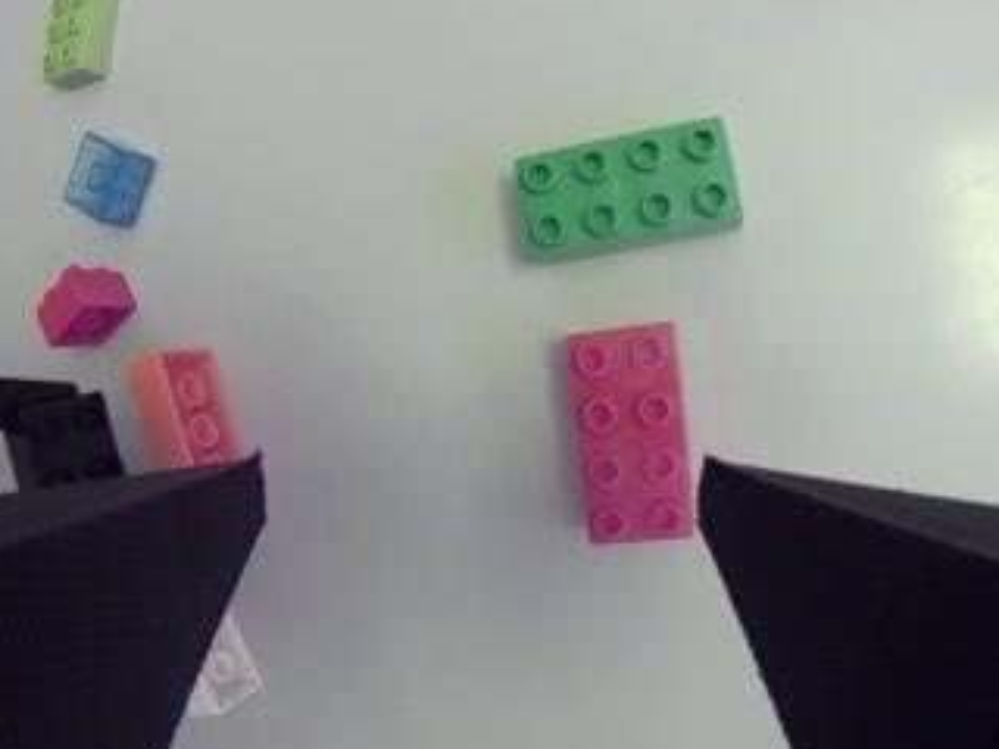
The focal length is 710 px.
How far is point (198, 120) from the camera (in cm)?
27.1
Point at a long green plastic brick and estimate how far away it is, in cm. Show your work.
Location: (638, 188)
Endpoints: (523, 210), (731, 171)
Span in pixels = √((731 - 523)² + (210 - 171)²) = 212 px
True span ≈ 6.2 cm
Depth = focal length × true span / span in pixels = 710 × 6.2 / 212 = 20.8 cm
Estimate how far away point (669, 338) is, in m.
0.194
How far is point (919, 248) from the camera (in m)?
0.189
